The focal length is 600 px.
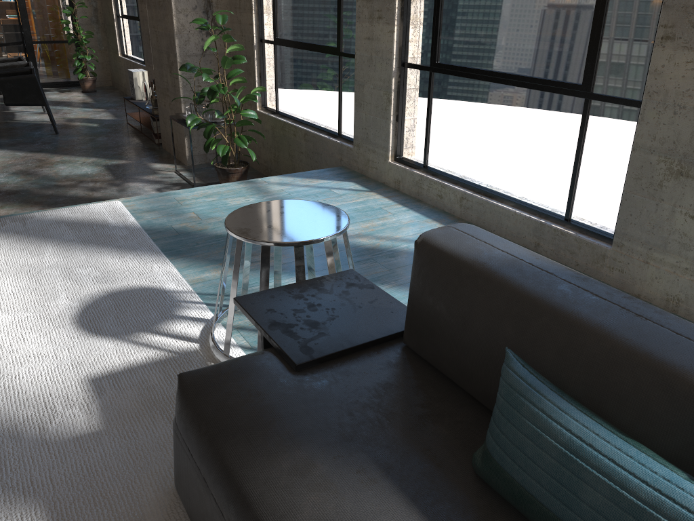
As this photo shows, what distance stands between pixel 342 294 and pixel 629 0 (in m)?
1.84

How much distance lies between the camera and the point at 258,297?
1798 mm

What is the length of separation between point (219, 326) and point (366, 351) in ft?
3.26

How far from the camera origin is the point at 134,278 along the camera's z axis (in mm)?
2781

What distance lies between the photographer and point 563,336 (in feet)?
3.71

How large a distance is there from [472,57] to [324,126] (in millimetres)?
1822

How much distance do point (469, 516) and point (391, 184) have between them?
3.27m

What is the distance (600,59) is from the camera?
270cm

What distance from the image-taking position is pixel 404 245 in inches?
127

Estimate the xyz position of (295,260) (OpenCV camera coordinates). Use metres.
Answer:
(-0.17, 0.00, 2.00)

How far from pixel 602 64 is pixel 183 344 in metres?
2.18

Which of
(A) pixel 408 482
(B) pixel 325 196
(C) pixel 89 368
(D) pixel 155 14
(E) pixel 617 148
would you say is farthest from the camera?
(D) pixel 155 14

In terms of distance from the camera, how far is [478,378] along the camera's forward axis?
133 centimetres

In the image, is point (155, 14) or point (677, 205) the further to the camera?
point (155, 14)

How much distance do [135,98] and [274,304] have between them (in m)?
7.11

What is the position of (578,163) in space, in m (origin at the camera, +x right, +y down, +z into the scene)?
(1.12, -0.47, 2.90)

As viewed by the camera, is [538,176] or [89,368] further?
[538,176]

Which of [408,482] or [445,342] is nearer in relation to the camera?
[408,482]

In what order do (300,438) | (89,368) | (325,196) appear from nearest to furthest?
(300,438) < (89,368) < (325,196)

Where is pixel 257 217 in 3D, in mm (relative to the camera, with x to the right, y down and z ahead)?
(-324, -156, 2182)

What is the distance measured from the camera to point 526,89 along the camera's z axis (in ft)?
10.1

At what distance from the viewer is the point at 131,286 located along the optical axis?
271 cm

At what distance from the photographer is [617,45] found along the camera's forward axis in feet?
8.58
